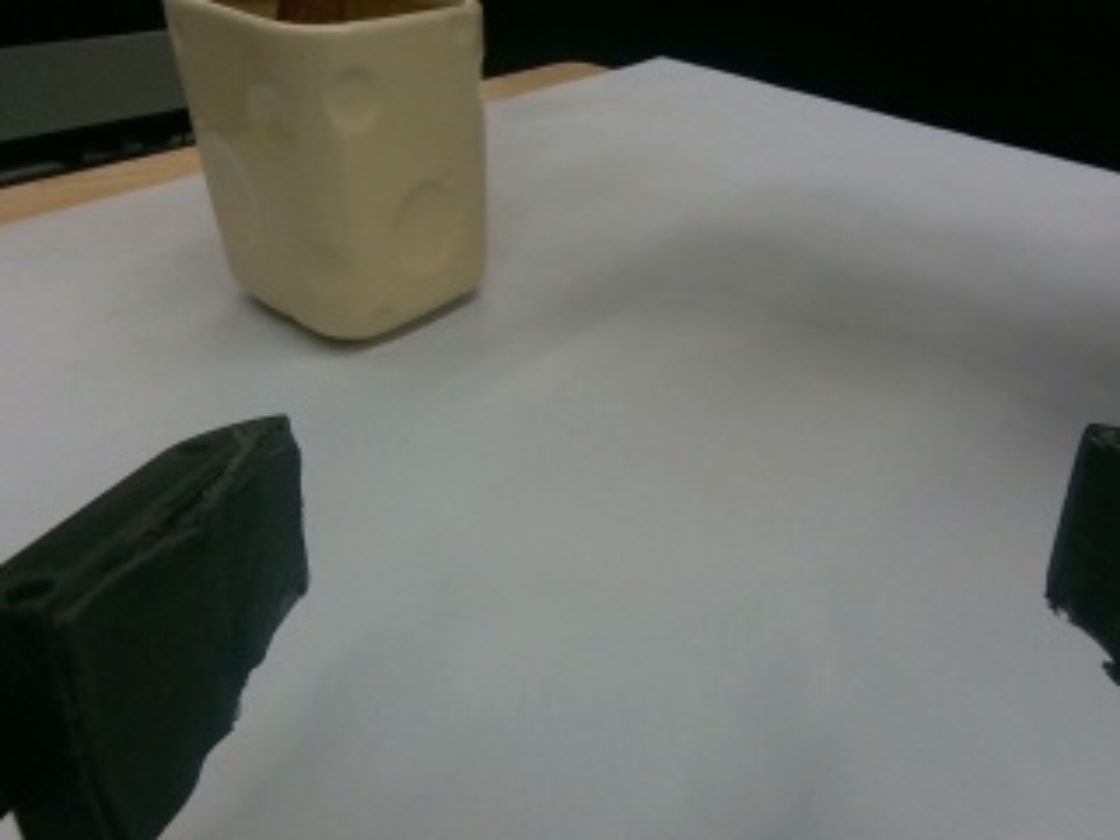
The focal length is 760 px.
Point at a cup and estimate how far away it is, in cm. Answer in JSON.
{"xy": [334, 106], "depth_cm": 22.8}
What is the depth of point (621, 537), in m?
0.22
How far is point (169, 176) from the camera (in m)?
0.44
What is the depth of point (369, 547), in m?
0.21
